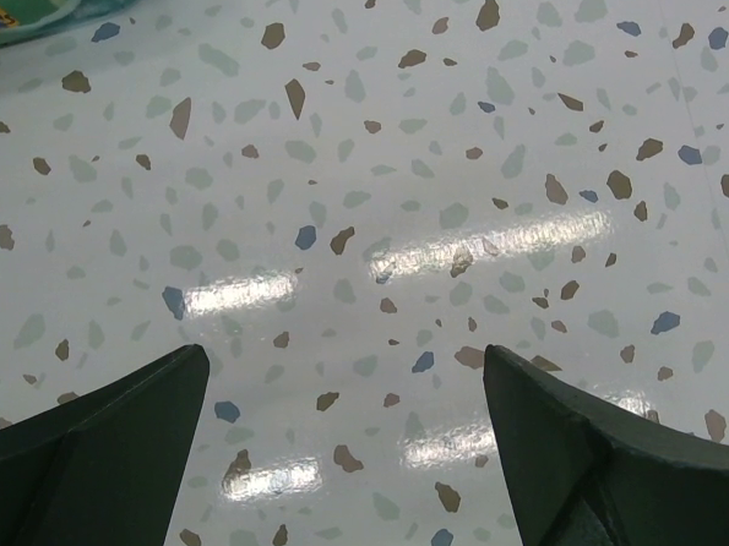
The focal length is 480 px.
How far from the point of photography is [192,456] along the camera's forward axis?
281mm

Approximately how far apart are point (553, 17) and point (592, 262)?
162mm

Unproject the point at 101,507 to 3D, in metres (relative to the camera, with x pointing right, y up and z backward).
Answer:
(-0.049, -0.044, -0.089)

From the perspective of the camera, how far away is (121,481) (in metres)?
0.096

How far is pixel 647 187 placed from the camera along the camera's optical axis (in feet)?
0.964

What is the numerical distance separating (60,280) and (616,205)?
0.347 m

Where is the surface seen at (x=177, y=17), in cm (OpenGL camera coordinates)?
(-12.3, 16.7, -31.2)

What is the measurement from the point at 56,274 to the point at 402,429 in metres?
0.232

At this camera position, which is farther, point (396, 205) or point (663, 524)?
point (396, 205)

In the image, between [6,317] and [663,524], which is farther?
[6,317]

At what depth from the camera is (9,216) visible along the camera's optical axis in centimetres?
30.0

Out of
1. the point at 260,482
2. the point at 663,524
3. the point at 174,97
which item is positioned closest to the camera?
the point at 663,524

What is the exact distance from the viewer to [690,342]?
0.283 meters

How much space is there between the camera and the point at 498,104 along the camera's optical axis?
11.88 inches

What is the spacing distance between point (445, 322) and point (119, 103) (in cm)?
24.9

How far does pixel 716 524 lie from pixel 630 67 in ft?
1.067

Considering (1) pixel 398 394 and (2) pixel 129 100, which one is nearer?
(1) pixel 398 394

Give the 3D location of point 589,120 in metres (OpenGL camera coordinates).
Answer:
(0.143, 0.097, -0.299)

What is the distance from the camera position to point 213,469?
11.00 inches

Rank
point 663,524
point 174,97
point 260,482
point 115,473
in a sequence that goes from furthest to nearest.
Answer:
1. point 174,97
2. point 260,482
3. point 115,473
4. point 663,524

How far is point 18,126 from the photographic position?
1.004ft

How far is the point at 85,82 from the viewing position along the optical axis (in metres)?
0.309

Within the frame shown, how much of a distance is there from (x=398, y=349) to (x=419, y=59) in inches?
7.28
